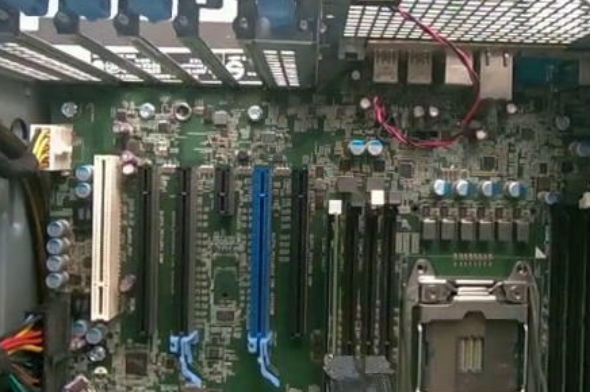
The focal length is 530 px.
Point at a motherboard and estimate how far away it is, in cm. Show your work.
Position in the image: (249, 235)
Edges: (49, 284), (551, 230)
Size in pixels = √((551 - 49)² + (284 - 230)²) = 505 px
Real size ≈ 27.5 cm
Distance from the camera = focal length · real size / size in pixels = 530 · 27.5 / 505 = 28.9 cm
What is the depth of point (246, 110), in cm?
29.3
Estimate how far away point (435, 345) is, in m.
0.293
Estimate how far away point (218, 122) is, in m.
0.290
